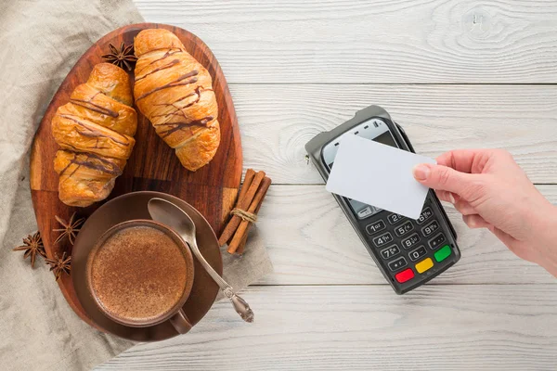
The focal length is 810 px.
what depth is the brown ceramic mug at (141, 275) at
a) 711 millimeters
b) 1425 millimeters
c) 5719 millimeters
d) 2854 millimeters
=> a
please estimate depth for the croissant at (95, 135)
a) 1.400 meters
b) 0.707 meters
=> b
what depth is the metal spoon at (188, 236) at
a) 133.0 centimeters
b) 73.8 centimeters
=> b
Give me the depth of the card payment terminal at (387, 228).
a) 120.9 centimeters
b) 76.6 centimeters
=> b
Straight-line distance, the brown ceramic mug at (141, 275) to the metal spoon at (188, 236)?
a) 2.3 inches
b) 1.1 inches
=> a
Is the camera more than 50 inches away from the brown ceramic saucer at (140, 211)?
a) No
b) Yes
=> a
